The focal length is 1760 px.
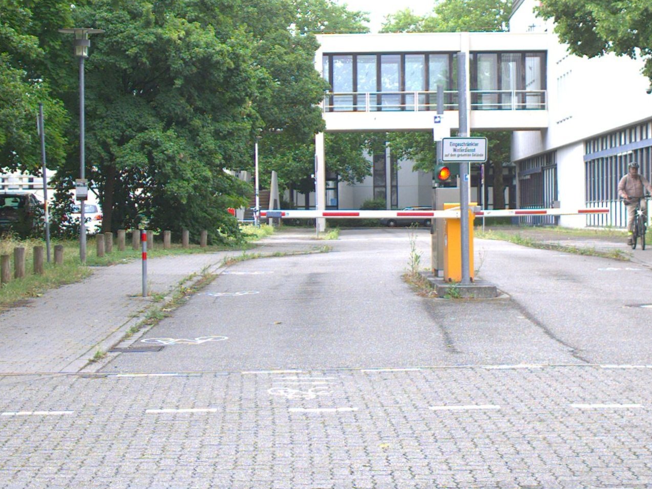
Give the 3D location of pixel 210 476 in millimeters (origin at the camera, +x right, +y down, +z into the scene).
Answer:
(-669, 1327, 10123)

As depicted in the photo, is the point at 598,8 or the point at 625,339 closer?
the point at 625,339

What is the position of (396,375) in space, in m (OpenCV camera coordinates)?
(0.58, 1.07, 14.55)

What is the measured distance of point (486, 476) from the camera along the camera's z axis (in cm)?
1005

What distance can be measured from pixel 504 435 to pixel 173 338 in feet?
24.0

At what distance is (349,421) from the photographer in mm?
12058

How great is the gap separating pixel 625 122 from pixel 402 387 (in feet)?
186

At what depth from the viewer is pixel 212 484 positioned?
983 cm

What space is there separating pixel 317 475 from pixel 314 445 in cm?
92

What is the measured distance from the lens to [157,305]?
22140 millimetres

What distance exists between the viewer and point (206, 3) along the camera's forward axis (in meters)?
44.0

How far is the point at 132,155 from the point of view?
4205 cm

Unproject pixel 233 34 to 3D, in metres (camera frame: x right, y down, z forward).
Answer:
(-2.38, -5.35, 45.04)

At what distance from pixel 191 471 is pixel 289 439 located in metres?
1.11

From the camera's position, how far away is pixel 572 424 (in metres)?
11.9

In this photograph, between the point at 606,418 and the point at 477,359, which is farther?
the point at 477,359

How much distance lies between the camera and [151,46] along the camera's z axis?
41419mm

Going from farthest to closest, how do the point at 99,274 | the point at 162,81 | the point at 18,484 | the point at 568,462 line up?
the point at 162,81
the point at 99,274
the point at 568,462
the point at 18,484

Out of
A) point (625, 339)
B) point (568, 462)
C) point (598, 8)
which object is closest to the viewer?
point (568, 462)

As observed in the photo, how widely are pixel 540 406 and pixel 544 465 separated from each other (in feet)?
7.60

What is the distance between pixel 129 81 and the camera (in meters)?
42.8

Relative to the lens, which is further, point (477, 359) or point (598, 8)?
point (598, 8)

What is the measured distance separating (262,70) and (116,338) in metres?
26.9
